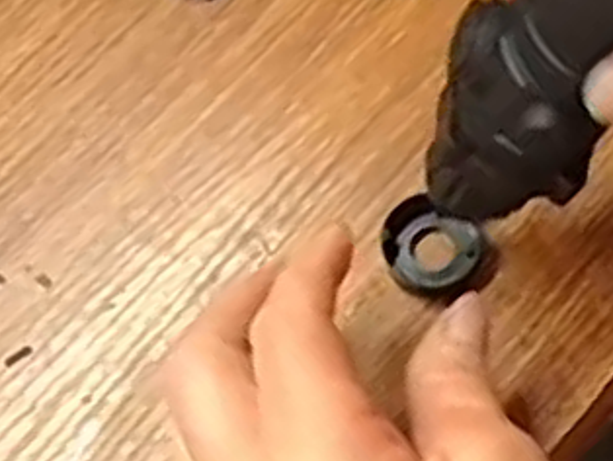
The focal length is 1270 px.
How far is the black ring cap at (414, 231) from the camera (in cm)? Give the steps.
Edge pixels: (385, 218), (482, 277)
Physical size ~ 3.4 cm
Size in the image = sqrt((482 - 385)**2 + (277 - 218)**2) = 114 px
Depth = focal length * physical size / size in the image = 1270 * 3.4 / 114 = 37.9 cm
